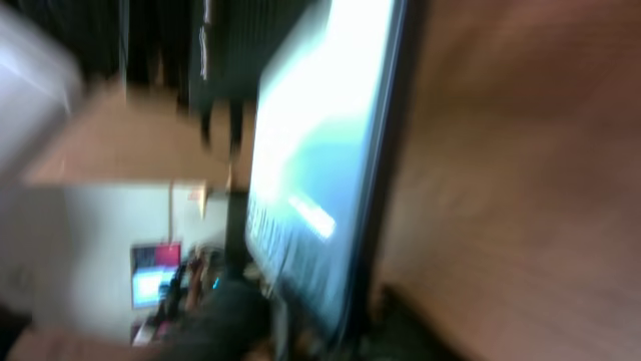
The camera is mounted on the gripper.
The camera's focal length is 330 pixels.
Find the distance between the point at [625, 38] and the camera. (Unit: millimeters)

189

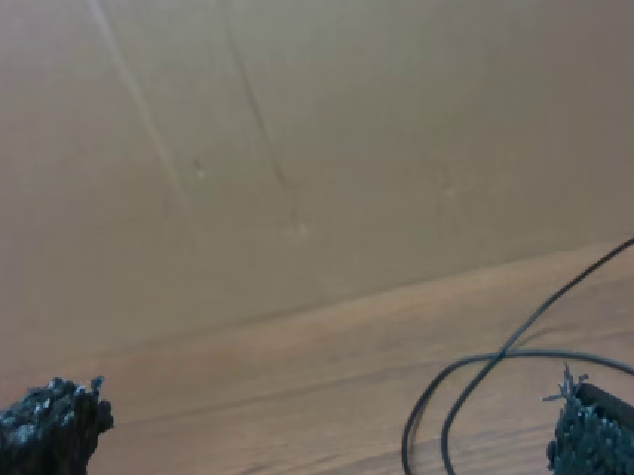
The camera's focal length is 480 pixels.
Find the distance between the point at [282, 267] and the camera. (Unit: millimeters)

650

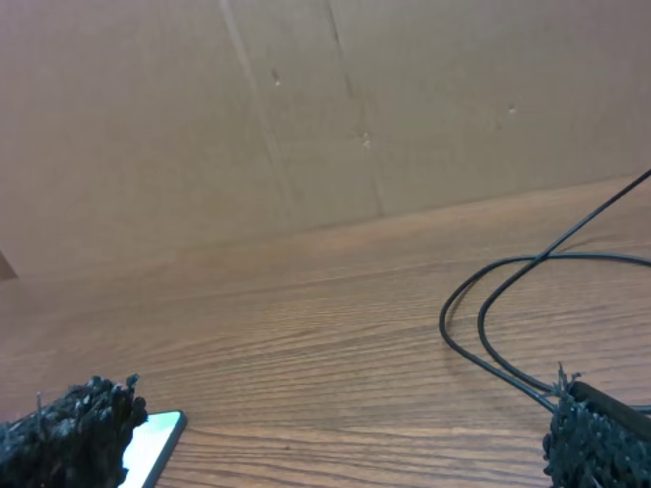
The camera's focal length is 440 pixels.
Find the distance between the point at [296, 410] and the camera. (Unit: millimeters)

359

